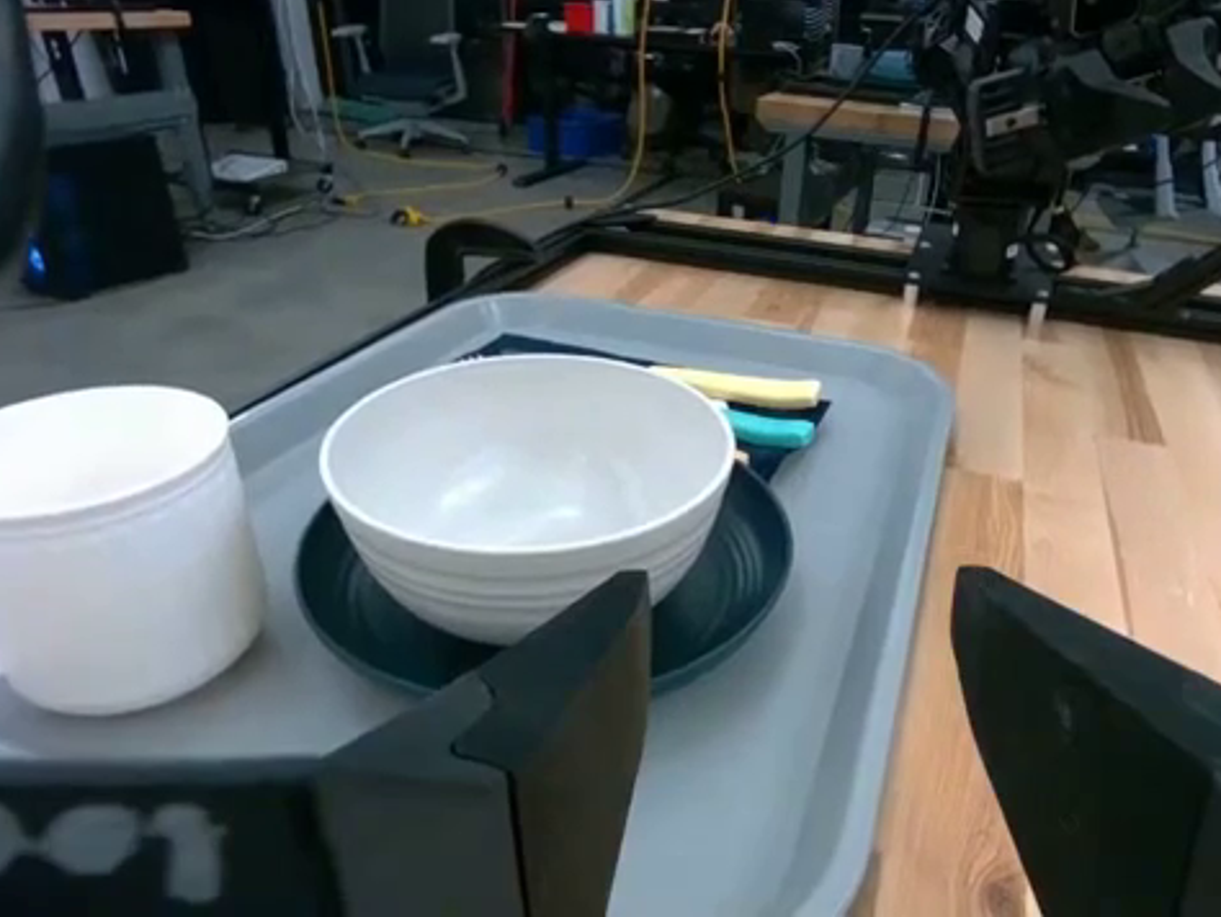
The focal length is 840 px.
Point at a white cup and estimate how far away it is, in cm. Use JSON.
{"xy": [73, 493], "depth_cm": 25.4}
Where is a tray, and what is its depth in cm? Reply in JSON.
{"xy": [766, 753], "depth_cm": 29.0}
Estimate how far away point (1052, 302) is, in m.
0.71
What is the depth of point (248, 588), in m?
0.31
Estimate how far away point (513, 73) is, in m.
4.79
